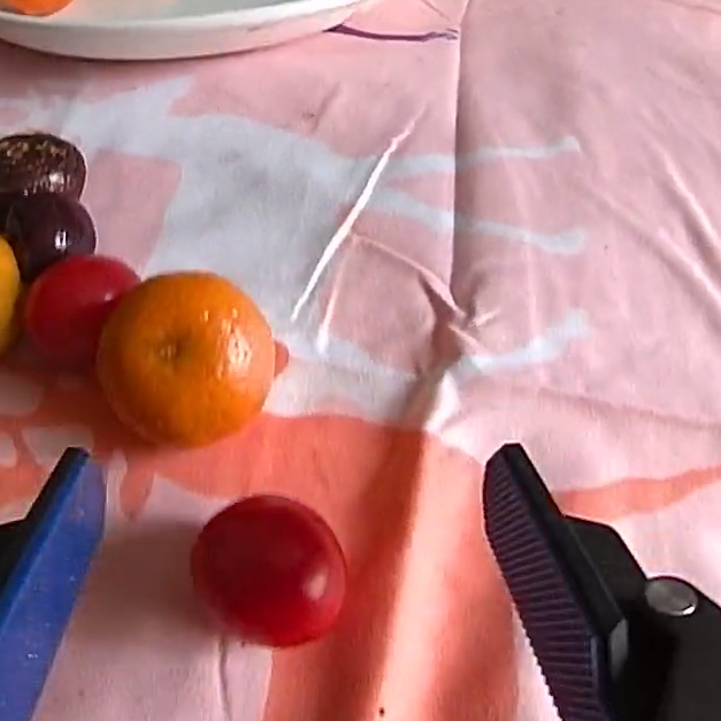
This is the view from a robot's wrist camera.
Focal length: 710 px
Query: Could the gripper sweep through the whole left half of the photo and hit the orange near (183, 350)?
Result: yes
Query: Would the orange near (183, 350) have to move leftward in the picture to reach its centre?
Result: no
